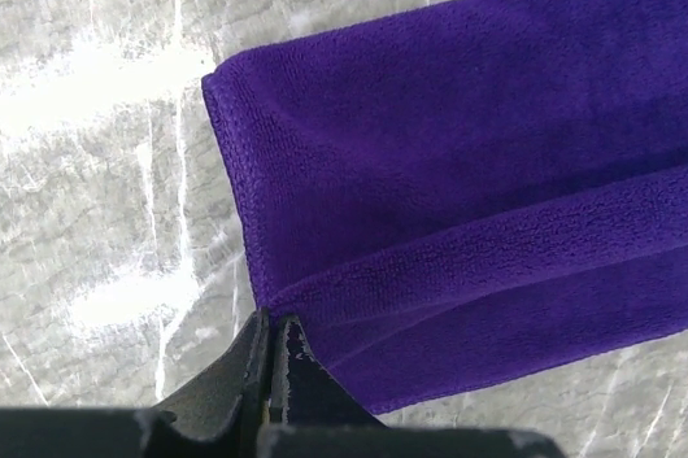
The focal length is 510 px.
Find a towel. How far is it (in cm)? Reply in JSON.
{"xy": [474, 177], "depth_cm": 18.6}
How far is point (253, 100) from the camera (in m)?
0.169
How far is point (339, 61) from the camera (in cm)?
17.2
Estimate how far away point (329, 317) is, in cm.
15.2
